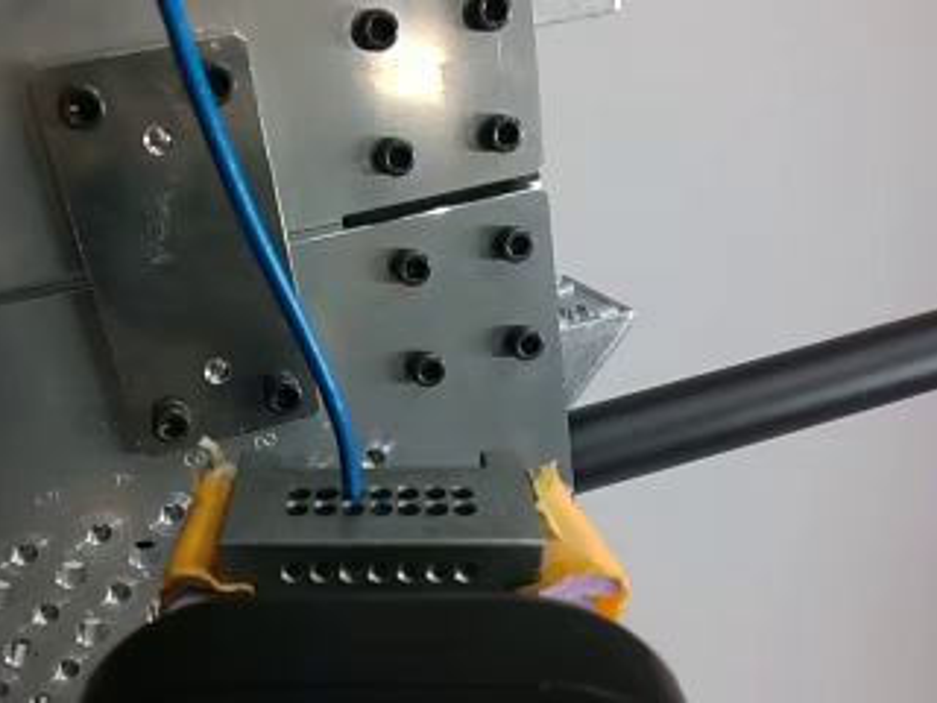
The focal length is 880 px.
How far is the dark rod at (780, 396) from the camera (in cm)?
32.4
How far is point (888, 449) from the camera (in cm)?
34.4
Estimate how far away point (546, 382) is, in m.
0.262
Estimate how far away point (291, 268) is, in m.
0.228
